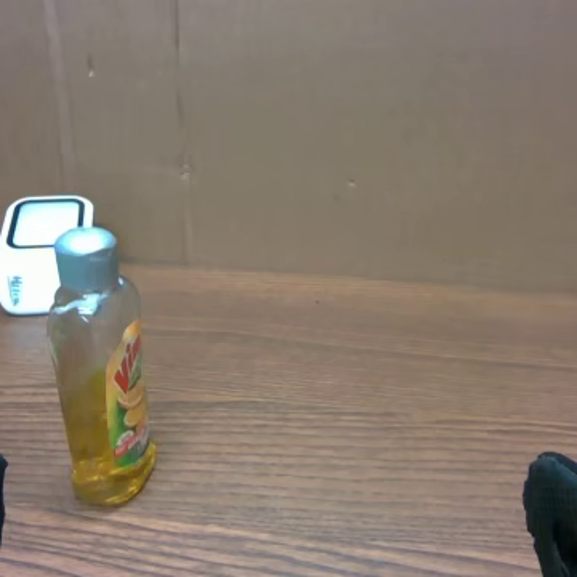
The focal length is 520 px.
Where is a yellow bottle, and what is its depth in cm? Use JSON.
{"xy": [95, 311], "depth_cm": 27.0}
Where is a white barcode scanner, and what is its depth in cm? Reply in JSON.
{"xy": [42, 217], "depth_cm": 54.7}
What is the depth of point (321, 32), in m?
0.523
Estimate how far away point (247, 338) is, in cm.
49.5
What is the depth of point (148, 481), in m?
0.332
